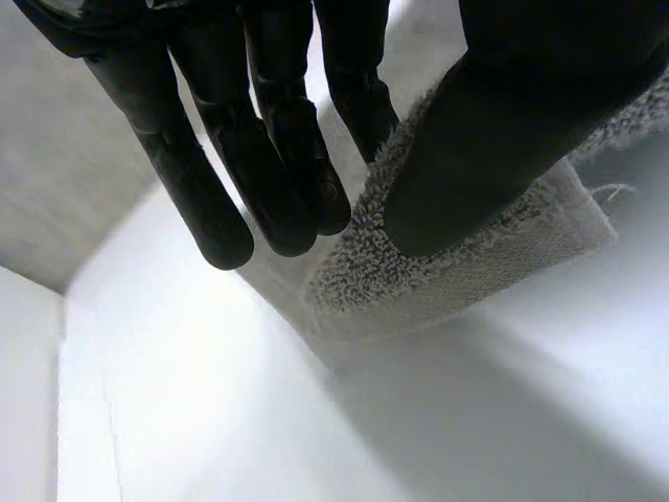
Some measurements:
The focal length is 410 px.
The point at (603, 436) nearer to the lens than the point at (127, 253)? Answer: yes
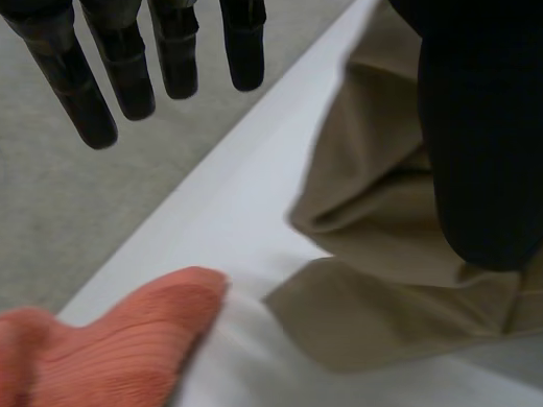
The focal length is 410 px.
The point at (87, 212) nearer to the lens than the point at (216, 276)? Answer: no
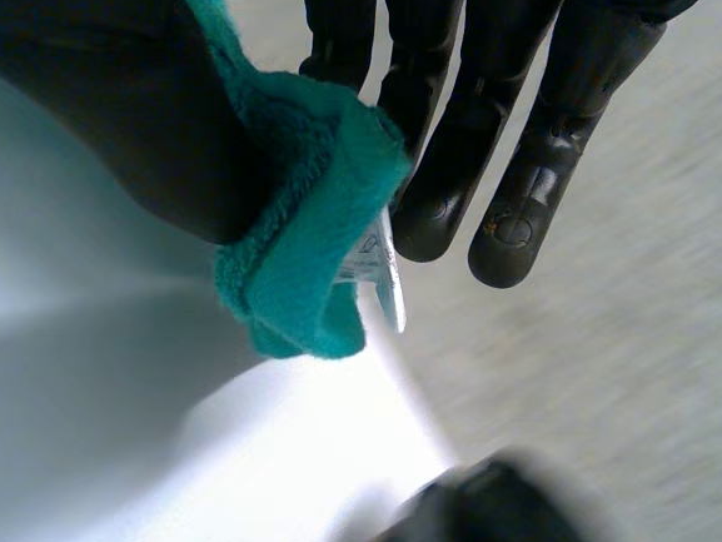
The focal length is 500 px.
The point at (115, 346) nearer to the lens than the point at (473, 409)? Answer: yes
